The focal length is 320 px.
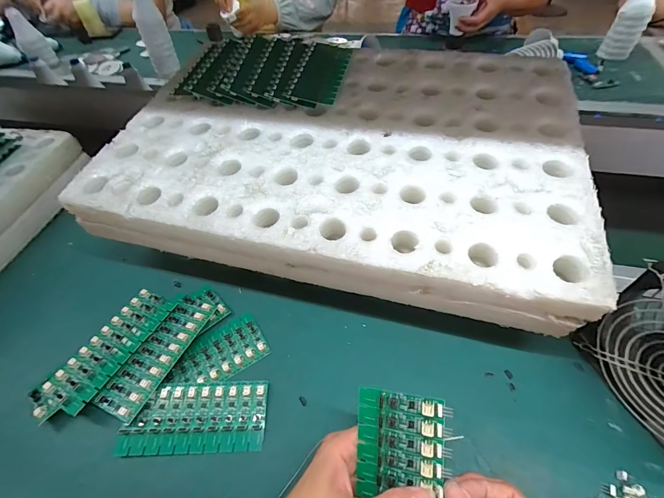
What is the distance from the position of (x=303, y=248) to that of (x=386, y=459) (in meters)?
0.184

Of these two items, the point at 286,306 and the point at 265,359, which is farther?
the point at 286,306

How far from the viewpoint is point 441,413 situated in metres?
0.228

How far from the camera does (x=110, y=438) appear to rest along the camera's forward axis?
316mm

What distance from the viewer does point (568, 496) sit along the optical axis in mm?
269

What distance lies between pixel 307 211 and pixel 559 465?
0.326 meters

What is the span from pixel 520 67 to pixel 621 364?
0.377 metres

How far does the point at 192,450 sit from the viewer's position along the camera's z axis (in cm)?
30.6

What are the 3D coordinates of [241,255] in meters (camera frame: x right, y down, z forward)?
(-0.097, 0.007, 0.346)

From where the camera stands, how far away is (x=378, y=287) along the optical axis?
1.072 feet

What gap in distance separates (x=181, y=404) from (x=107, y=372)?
3.58 inches

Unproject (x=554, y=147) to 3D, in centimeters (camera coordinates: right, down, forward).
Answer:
(24.4, -11.1, 35.3)

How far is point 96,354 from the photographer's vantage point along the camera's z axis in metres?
0.354

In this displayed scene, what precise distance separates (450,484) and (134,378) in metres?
0.311

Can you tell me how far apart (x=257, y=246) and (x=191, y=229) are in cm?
7.4

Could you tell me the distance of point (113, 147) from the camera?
412 mm

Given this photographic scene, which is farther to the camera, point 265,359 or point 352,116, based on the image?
point 352,116

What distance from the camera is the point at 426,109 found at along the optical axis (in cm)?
40.9

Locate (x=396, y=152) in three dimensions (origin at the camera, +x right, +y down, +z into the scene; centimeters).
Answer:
(7.4, -11.1, 37.1)

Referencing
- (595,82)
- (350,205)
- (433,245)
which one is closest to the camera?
(433,245)

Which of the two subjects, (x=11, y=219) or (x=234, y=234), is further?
(x=11, y=219)

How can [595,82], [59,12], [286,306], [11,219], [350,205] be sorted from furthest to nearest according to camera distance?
[59,12] > [595,82] > [11,219] > [286,306] > [350,205]

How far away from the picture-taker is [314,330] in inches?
15.02
